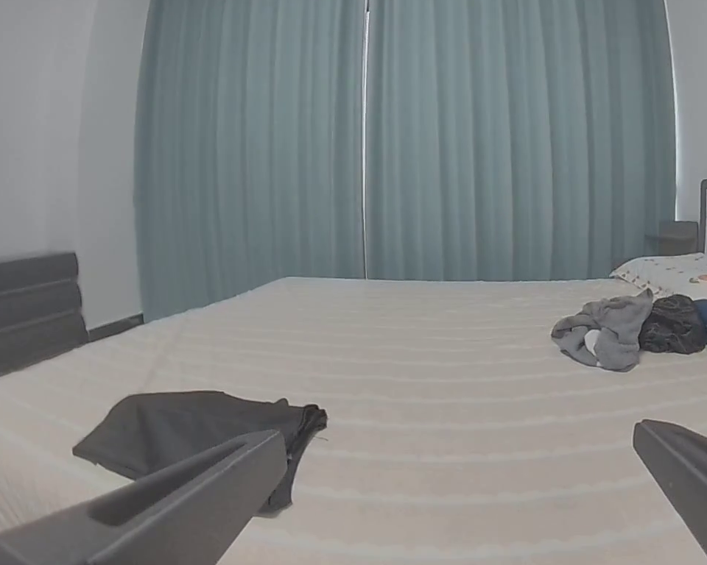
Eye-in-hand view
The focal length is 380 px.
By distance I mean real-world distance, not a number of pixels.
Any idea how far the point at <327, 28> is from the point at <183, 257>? 1.63 metres
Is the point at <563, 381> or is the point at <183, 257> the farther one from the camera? The point at <183, 257>
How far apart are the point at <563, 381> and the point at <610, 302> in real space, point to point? 0.24 metres
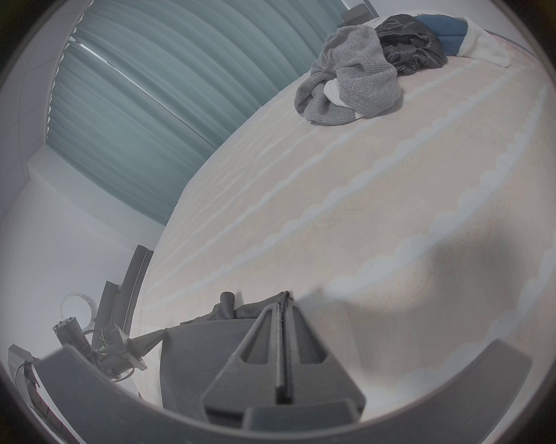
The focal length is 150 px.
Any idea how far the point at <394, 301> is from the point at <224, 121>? 1.58 metres
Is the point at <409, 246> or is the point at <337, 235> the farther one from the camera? The point at <337, 235>
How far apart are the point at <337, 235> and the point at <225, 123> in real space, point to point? 1.51 metres
